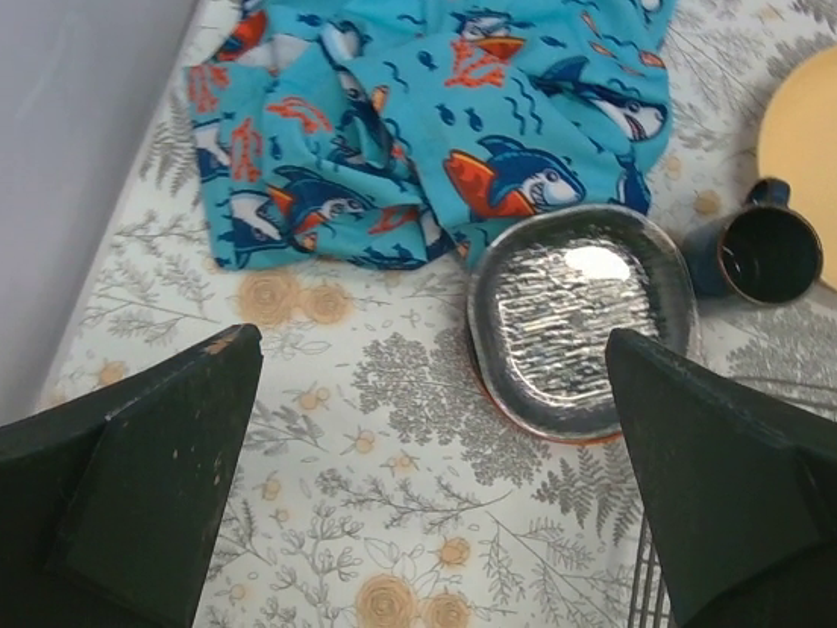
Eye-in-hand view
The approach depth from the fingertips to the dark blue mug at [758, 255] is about 7.1 in.
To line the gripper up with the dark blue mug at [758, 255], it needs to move 8.5 in to the right.
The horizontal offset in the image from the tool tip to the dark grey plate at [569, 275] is 3.4 in to the right.
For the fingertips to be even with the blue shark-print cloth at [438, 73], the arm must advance 9.6 in.
